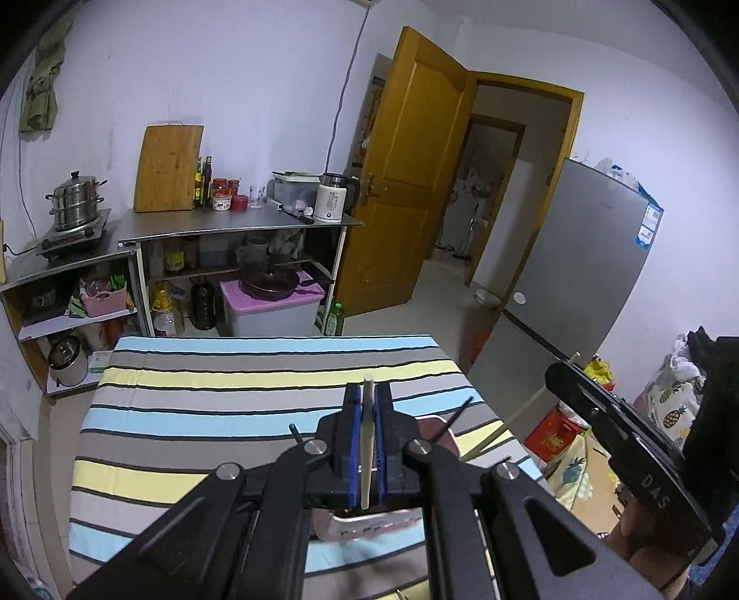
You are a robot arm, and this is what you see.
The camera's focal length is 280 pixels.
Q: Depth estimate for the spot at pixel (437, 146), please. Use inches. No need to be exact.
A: 63 inches
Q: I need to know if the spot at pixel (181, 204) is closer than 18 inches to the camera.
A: No
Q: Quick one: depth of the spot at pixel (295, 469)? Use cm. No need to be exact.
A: 7 centimetres
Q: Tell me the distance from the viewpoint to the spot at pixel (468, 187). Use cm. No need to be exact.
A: 346 centimetres
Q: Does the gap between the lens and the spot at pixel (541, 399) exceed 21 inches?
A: Yes
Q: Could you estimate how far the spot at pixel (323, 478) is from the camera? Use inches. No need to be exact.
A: 3 inches
